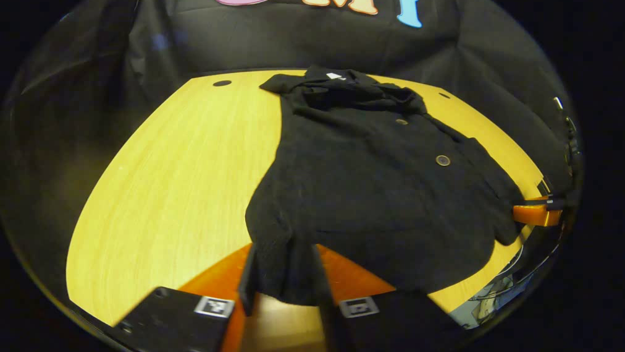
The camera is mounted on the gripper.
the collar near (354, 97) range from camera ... 31.3 centimetres
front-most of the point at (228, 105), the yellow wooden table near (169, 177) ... the yellow wooden table near (169, 177)
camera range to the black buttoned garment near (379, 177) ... 20.1 centimetres
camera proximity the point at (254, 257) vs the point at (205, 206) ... the point at (254, 257)
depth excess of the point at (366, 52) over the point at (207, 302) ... 61.8 centimetres
